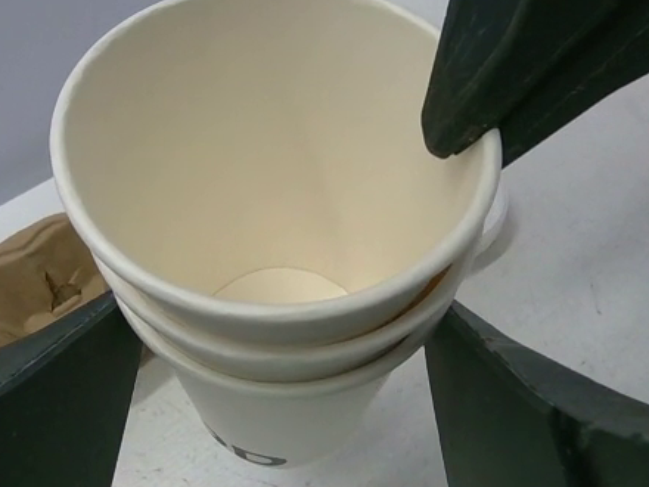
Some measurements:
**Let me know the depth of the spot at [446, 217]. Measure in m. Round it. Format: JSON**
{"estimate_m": 0.12}

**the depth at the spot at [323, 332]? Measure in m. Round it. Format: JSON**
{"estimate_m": 0.09}

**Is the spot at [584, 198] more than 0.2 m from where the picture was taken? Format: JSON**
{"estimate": true}

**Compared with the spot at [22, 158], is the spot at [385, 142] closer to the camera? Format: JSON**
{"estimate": true}

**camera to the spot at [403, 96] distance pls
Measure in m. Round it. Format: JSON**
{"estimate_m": 0.14}

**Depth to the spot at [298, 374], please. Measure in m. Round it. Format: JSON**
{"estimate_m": 0.10}

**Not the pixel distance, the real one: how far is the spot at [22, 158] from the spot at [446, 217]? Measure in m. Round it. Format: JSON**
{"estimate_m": 0.52}

